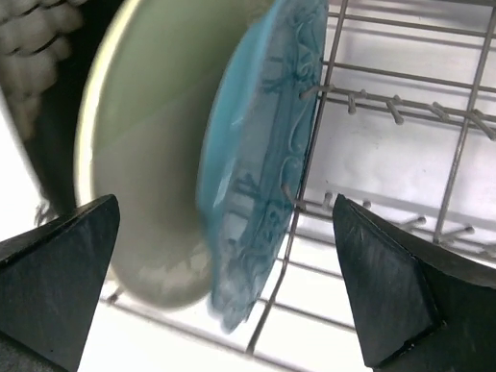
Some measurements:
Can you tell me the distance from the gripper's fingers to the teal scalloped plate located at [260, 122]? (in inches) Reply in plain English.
The gap between the jaw tips and the teal scalloped plate located at [260, 122] is about 1.6 inches.
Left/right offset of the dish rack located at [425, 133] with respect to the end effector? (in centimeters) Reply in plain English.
The left/right gap between the gripper fingers and the dish rack located at [425, 133] measures 16.1 centimeters right.
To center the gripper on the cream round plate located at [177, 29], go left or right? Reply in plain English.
From the hand's current position, the cream round plate located at [177, 29] is to the left.
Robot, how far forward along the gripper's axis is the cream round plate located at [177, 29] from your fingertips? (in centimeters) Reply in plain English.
Along where the gripper points, the separation between its tips and the cream round plate located at [177, 29] is 6.7 centimeters.
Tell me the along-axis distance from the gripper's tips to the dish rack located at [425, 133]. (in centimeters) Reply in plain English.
The along-axis distance from the fingertips to the dish rack located at [425, 133] works out to 13.8 centimeters.
